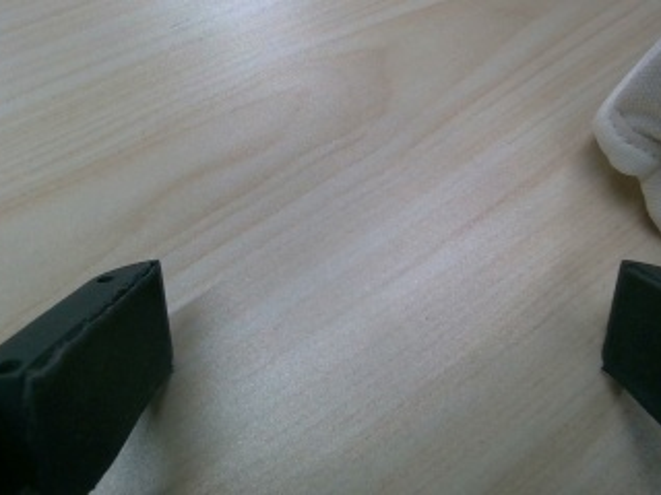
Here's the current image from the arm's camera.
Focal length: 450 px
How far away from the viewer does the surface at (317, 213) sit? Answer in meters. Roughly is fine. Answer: 0.12
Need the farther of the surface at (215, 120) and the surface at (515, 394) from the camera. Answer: surface at (215, 120)
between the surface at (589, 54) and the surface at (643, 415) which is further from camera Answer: surface at (589, 54)
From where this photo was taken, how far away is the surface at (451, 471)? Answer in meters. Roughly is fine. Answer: 0.09
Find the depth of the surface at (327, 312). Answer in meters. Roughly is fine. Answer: 0.11
